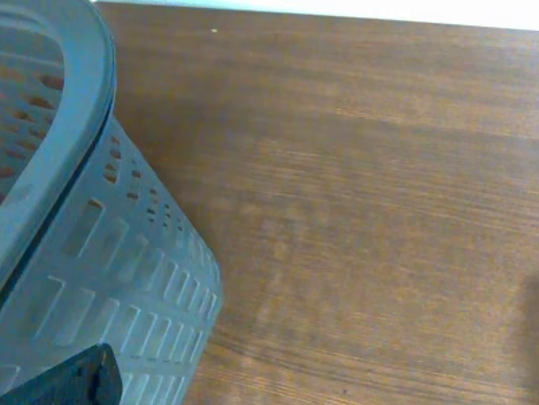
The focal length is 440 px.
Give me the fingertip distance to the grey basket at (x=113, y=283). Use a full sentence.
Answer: The gap from the gripper tips to the grey basket at (x=113, y=283) is around 17 cm.
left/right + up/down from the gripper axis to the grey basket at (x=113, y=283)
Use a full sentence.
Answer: To line the gripper up with the grey basket at (x=113, y=283) in its own frame, it should move 11 cm left and 6 cm down.
